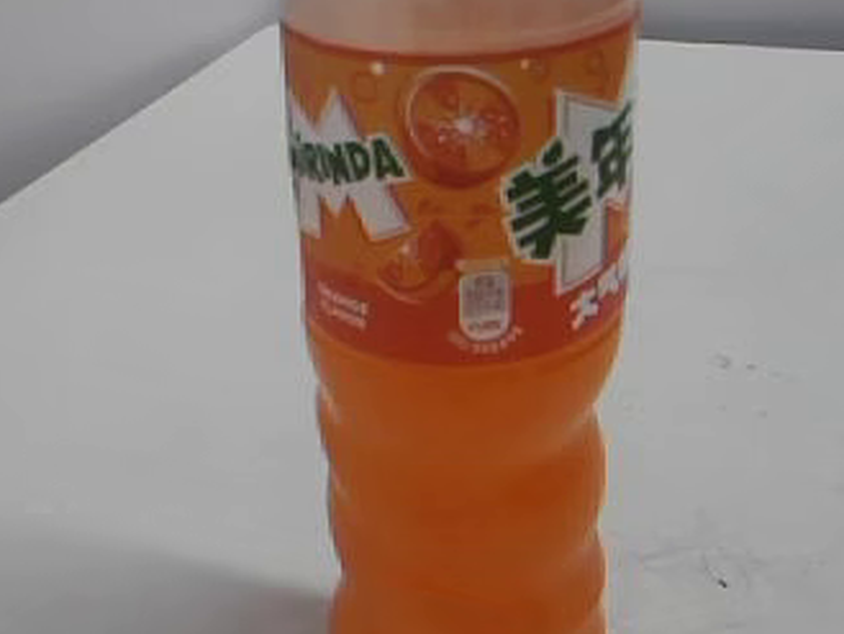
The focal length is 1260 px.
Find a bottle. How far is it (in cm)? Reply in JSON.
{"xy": [465, 409], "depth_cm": 21.3}
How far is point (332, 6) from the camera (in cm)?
18.8
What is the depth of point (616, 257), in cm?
21.7
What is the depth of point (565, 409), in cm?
22.0
